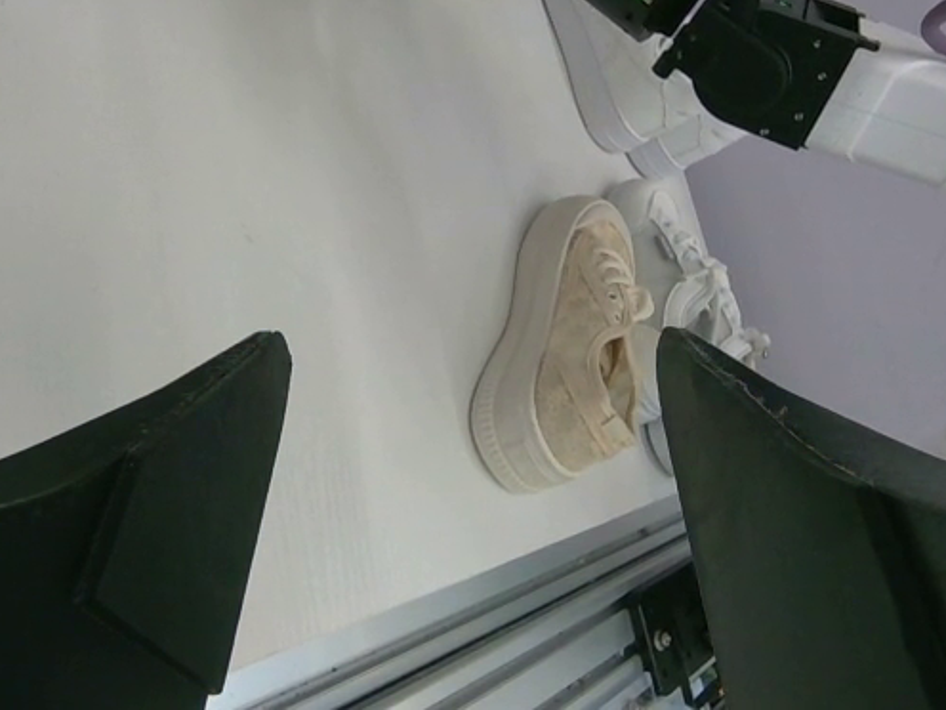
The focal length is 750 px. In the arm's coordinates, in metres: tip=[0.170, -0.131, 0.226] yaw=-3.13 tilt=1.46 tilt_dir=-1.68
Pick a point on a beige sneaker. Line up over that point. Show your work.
Beige sneaker: at (555, 403)
Spot straight below the gripper: (47, 504)
Offset right in the image: about 0.244 m
Offset up in the image: about 0.089 m
Image right, in the arm's axes = (cos(yaw), sin(yaw)) = (cos(-3.13), sin(-3.13)) = (-1.000, -0.012)
Image up, in the arm's axes = (-sin(yaw), cos(yaw)) = (0.012, -1.000)
Move = offset right * image right + offset up * image up = 0.244 * (-1.000, -0.012) + 0.089 * (0.012, -1.000) = (-0.243, -0.092) m
Target = tip + move = (0.170, -0.131) + (-0.243, -0.092) = (-0.073, -0.223) m
Length of the move = sqrt((-0.243)^2 + (-0.092)^2) = 0.260 m
Already lined up (within 0.02 m)? 0.260 >= 0.02, so no
